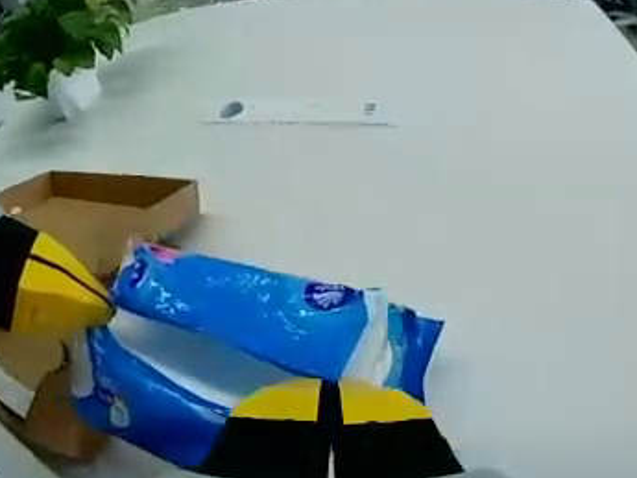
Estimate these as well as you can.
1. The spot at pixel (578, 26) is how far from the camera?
Roughly 566 mm
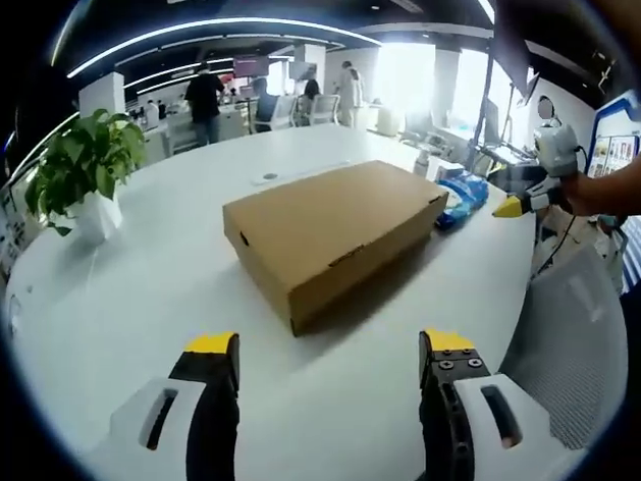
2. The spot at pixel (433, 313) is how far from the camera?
Roughly 233 mm
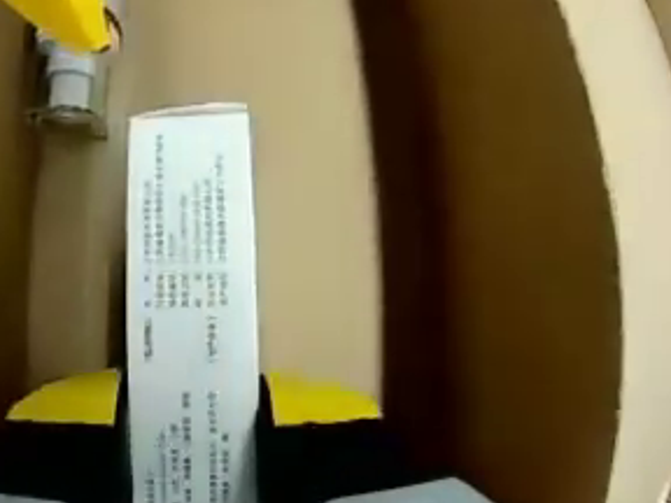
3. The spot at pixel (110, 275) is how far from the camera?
Roughly 152 mm
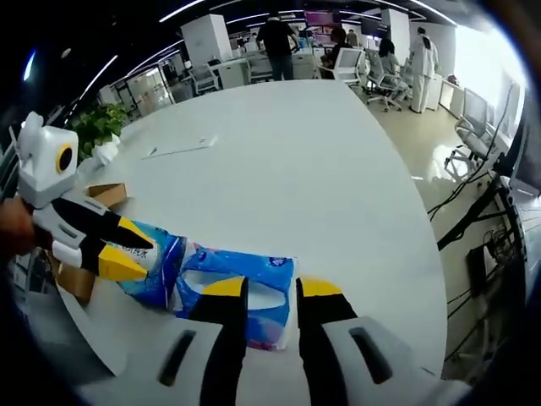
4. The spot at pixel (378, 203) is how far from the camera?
Roughly 239 mm
